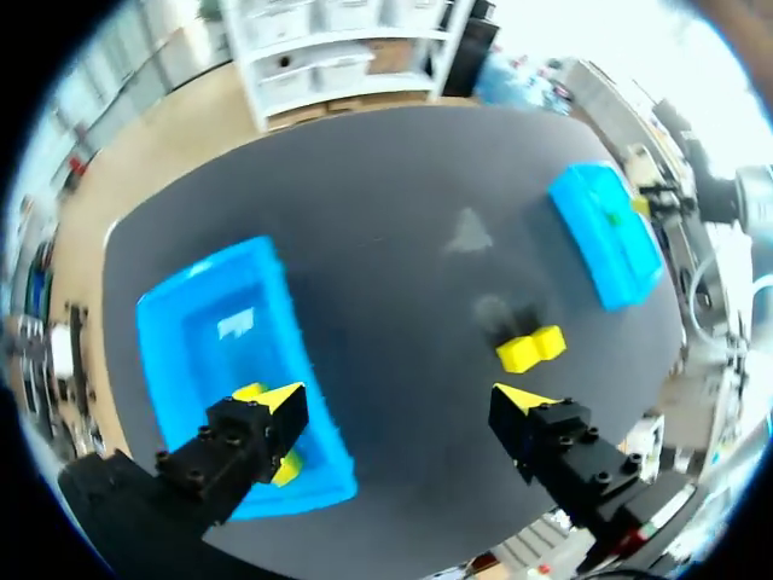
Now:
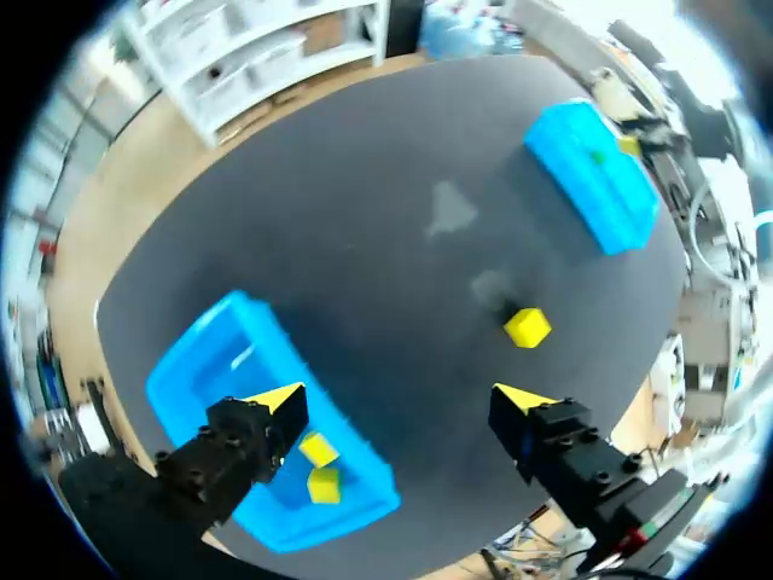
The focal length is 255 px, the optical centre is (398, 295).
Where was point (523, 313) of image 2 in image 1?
[518, 339]
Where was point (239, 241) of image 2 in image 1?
[274, 210]
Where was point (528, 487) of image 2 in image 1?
[488, 521]
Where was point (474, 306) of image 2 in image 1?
[472, 324]
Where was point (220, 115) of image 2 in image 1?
[277, 103]
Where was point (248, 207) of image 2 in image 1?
[290, 183]
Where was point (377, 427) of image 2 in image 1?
[353, 415]
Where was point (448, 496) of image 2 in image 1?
[405, 508]
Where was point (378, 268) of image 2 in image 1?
[393, 267]
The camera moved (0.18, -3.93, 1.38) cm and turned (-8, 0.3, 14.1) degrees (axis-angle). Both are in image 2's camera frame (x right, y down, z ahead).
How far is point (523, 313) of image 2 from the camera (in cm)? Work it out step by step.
Match in image 1: (518, 339)
Lens distortion: too large to triangulate
Depth by eye ≈ 24.6 cm
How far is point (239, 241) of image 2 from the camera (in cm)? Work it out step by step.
Match in image 1: (274, 210)
Lens distortion: too large to triangulate
Depth by eye ≈ 24.5 cm
